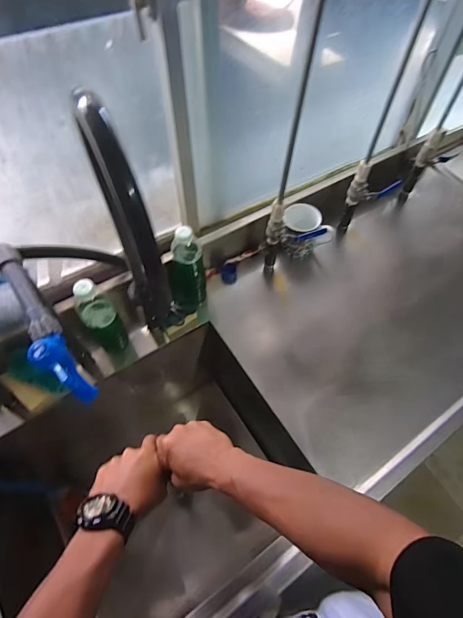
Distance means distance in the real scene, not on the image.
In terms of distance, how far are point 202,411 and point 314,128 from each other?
2.752ft

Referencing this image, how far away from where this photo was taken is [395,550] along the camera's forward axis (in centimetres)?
31.1

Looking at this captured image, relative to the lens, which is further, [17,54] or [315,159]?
[315,159]

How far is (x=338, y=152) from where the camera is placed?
39.69 inches

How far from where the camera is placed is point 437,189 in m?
1.130

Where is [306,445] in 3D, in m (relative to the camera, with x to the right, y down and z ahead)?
(0.146, 0.259, 0.715)

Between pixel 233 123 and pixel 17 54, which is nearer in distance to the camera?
pixel 17 54

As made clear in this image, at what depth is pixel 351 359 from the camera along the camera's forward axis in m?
0.797

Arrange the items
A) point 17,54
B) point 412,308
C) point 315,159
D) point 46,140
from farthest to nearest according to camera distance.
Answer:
point 315,159, point 412,308, point 46,140, point 17,54

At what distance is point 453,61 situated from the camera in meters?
0.895

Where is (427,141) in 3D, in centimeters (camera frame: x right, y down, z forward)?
(49.9, -42.4, 92.3)

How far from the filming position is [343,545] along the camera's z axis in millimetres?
346

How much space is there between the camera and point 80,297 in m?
0.646

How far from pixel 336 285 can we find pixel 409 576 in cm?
72.3

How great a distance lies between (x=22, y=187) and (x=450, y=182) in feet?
3.650

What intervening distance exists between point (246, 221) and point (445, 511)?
4.310 feet

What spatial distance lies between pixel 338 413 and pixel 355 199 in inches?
19.69

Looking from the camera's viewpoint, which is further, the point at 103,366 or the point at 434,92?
the point at 434,92

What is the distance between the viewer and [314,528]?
372mm

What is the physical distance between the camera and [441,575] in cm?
28.3

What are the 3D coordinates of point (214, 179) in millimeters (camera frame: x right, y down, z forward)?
(-35, -291, 858)

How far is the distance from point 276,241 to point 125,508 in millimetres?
560

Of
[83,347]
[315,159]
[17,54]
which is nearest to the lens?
[17,54]
